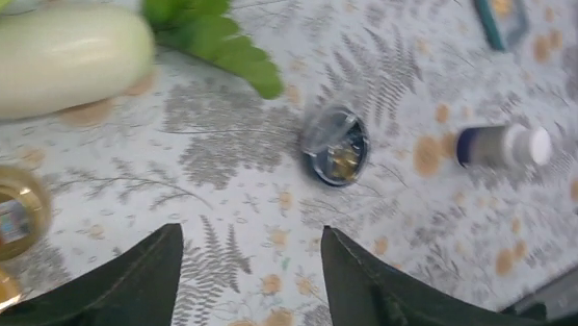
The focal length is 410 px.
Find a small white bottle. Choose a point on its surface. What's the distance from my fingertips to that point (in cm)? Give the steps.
Where the fingertips would meet: pixel (251, 234), depth ≈ 14.9 cm
Small white bottle: pixel (514, 145), depth ≈ 42.4 cm
Forward = object depth − fingertip depth = 42.4 − 14.9 = 27.5 cm
Right of the fingertips ≈ 27.3 cm
Down from the fingertips ≈ -6.0 cm
Total distance = √(forward² + right² + down²) = √(27.5² + 27.3² + (-6.0)²) = 39.2 cm
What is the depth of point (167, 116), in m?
0.314
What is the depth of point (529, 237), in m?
0.582
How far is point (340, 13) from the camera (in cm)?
38.9
